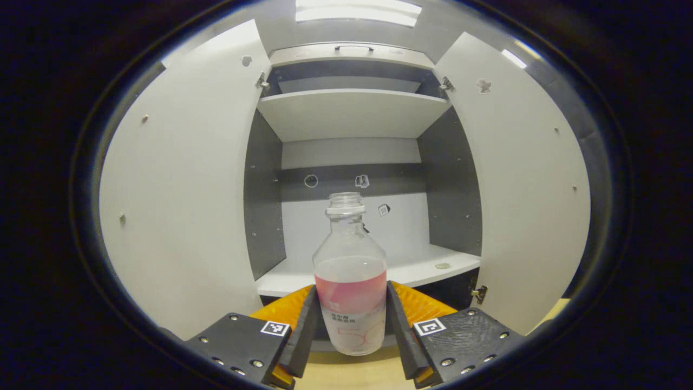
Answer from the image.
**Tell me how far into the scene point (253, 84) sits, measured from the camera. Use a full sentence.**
Seen from the camera, point (253, 84) lies at a depth of 25.9 cm.

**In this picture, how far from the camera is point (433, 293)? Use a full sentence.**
Relative to the camera, point (433, 293) sits at a depth of 45.5 cm.

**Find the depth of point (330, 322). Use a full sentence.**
The camera sees point (330, 322) at a depth of 11.7 cm.

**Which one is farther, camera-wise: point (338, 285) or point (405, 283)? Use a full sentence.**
Depth comparison of point (338, 285) and point (405, 283): the farther is point (405, 283).

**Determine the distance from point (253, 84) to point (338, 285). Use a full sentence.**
Measured point to point, point (253, 84) and point (338, 285) are 43.3 cm apart.

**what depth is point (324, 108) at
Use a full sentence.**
Seen from the camera, point (324, 108) lies at a depth of 39.9 cm.

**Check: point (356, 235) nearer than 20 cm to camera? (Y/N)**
Y

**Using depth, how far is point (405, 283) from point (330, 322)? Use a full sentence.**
The estimated distance from point (330, 322) to point (405, 283) is 22.1 cm.

